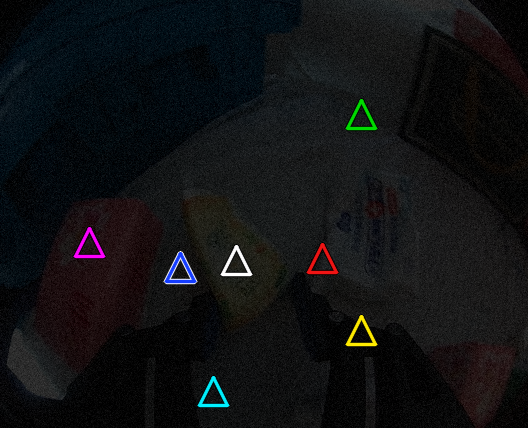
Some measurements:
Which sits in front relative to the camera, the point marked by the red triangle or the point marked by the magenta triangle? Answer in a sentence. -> That would be the point marked by the magenta triangle.
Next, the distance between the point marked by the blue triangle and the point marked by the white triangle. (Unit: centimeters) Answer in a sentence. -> It comes to 6.7 cm.
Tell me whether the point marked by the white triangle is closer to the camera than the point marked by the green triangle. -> yes
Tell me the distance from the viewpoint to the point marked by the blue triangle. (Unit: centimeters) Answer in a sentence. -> Its depth is about 13.0 cm.
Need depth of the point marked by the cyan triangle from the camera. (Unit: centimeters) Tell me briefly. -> About 8.5 cm from the camera.
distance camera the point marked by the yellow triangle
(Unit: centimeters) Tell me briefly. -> Estimated at 6.7 cm.
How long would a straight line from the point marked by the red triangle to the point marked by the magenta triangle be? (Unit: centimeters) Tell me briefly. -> About 13.4 cm apart.
